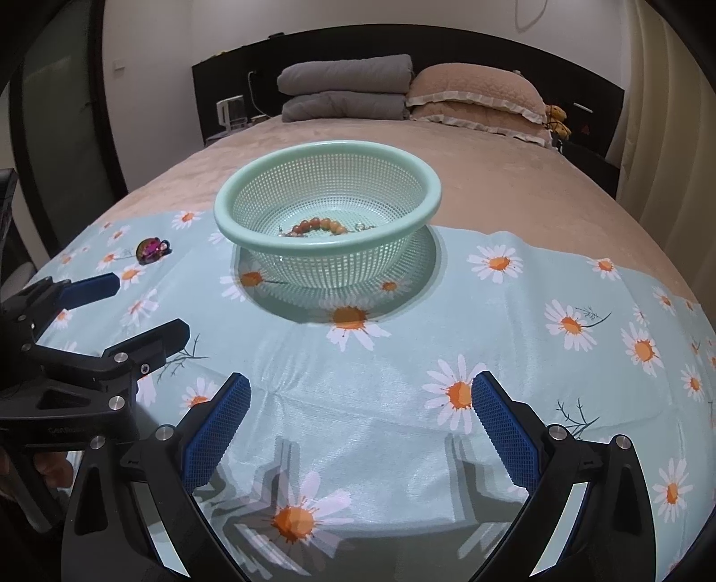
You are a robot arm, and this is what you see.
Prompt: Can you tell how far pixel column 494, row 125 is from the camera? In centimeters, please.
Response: 93.6 cm

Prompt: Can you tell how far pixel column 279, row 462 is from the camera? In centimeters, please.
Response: 13.9 cm

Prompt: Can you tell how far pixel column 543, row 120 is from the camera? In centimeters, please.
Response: 80.2 cm

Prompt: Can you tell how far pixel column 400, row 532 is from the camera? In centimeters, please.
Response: 10.7 cm

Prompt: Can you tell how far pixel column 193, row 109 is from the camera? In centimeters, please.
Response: 148.9 cm

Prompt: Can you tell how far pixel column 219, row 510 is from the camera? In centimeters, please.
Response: 11.1 cm

